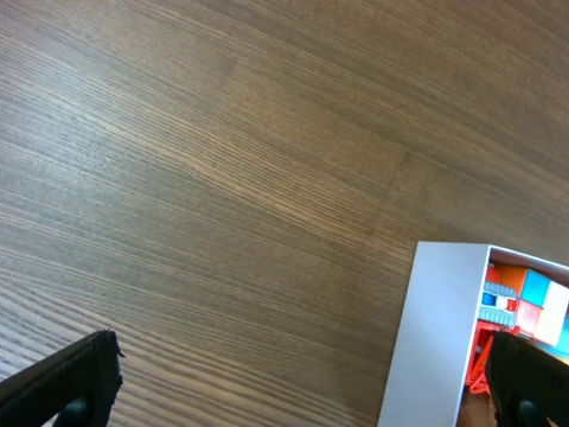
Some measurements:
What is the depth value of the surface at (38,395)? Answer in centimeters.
7.0 centimeters
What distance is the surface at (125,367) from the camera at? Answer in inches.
11.3 inches
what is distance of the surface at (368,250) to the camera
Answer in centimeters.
32.6 centimeters
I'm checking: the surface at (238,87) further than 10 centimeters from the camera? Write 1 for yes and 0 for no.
1
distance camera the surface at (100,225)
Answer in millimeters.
288 millimeters
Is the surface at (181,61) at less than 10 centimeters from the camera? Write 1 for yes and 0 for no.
0
